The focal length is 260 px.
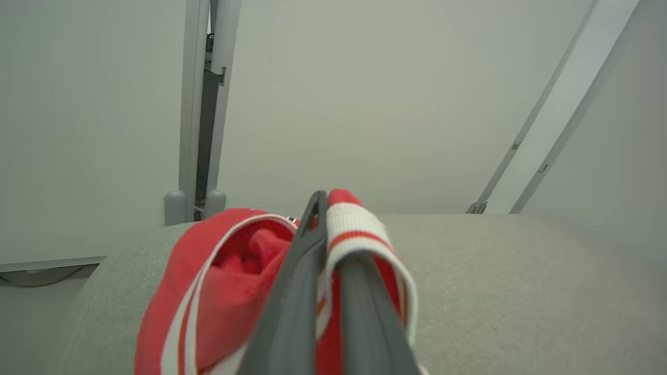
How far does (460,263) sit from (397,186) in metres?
0.484

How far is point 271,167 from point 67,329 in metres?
0.437

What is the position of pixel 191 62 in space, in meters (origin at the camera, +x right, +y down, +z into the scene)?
(-0.237, -0.211, 0.426)

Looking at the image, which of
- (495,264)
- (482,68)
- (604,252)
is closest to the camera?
(495,264)

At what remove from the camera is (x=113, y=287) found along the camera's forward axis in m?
0.234

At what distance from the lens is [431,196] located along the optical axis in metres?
0.960

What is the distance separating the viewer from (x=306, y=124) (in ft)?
1.899

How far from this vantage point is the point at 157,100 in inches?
16.83

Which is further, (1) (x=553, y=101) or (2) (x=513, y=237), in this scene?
(1) (x=553, y=101)

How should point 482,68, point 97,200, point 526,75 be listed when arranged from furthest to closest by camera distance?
point 526,75, point 482,68, point 97,200

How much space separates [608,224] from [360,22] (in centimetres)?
85.5

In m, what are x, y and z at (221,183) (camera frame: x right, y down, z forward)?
(-0.244, -0.007, 0.564)

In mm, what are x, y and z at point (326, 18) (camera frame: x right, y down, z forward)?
(-9, -320, 481)

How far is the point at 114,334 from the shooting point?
0.193 m

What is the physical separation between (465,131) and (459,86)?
0.180 metres

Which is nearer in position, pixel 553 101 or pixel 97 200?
pixel 97 200

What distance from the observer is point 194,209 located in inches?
22.35

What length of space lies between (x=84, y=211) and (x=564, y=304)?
0.803 metres

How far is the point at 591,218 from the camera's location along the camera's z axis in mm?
709

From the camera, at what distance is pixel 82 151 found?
41.1cm

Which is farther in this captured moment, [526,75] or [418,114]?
[526,75]

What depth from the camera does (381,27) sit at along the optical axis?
0.536 meters

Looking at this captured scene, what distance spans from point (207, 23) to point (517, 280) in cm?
63.0
